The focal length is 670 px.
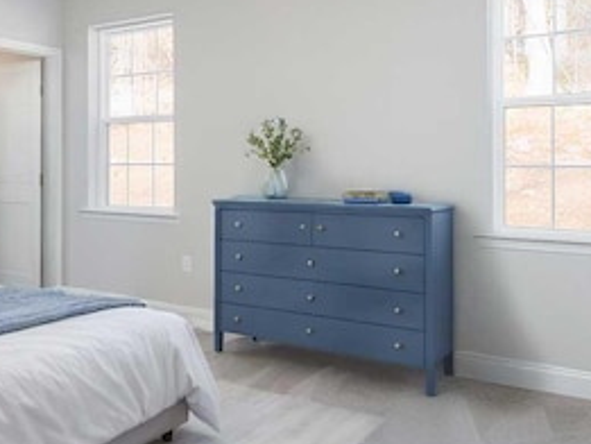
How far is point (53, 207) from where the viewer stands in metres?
5.30

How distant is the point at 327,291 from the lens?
3.71 meters

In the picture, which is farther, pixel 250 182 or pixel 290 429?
pixel 250 182

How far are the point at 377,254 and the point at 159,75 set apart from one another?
2.35m

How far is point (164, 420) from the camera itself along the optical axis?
8.90 ft

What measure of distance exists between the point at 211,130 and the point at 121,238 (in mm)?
1167

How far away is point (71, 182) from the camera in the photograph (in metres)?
5.28

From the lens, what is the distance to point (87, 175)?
5.20 metres

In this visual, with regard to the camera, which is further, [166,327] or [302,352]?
[302,352]

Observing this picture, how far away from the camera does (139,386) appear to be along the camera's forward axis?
97.2 inches

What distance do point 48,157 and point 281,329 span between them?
103 inches

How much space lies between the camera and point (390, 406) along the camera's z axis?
3.33 metres

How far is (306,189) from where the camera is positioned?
13.8 feet

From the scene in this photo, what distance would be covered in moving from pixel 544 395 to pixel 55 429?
2420mm

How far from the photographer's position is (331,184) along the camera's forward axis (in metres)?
4.11

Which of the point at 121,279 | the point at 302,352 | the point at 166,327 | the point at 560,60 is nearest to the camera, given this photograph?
the point at 166,327

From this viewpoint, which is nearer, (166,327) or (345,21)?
(166,327)

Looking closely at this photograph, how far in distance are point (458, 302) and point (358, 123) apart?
1156 mm

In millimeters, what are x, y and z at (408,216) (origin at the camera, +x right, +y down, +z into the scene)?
(557, -40, 3414)

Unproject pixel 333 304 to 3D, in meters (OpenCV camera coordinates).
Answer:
(0.20, 0.43, 3.69)

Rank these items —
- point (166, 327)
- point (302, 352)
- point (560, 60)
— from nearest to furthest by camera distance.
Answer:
1. point (166, 327)
2. point (560, 60)
3. point (302, 352)

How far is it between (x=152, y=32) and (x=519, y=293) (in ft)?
10.3

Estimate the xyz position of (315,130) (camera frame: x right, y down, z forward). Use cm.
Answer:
(12, -58, 414)
